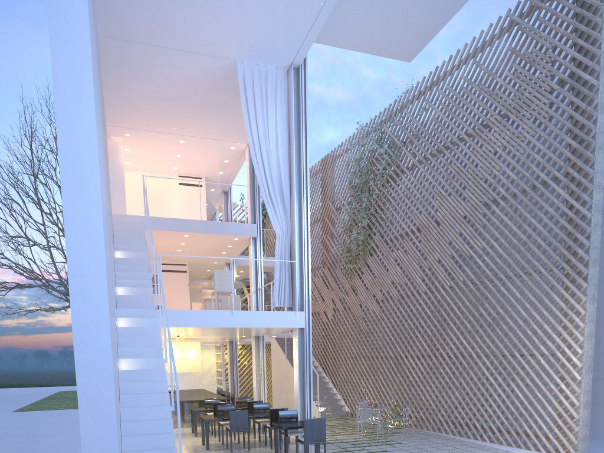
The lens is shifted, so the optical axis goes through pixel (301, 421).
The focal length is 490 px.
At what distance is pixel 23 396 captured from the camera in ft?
44.4

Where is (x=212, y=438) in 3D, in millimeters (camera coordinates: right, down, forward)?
(-1054, 198, 5685)

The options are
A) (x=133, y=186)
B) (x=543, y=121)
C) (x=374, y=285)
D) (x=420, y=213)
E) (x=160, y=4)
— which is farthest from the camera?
(x=133, y=186)

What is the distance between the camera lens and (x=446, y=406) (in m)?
5.67

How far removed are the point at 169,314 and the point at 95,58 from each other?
1940mm

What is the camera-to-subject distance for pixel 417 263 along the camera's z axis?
19.5 ft

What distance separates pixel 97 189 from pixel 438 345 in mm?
4145

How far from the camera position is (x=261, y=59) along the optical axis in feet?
15.1

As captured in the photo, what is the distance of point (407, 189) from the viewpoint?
20.4ft

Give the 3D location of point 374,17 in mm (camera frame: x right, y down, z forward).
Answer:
(658, -3645, 4382)

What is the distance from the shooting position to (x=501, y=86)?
4737 millimetres

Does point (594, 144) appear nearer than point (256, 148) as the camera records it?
Yes

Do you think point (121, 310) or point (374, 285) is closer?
point (121, 310)

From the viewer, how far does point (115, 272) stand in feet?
16.8

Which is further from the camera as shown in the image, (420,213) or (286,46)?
(420,213)

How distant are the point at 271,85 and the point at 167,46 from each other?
99 centimetres

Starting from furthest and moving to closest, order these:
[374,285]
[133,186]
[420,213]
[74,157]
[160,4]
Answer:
[133,186]
[374,285]
[420,213]
[160,4]
[74,157]

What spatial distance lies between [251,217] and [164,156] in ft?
5.03

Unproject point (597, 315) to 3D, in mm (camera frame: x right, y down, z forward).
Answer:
(3093, -1112, 5075)

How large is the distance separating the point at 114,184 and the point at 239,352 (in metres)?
4.77

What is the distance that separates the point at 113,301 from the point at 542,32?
14.3 feet

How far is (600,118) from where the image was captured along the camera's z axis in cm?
397

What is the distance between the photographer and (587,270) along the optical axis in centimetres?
405
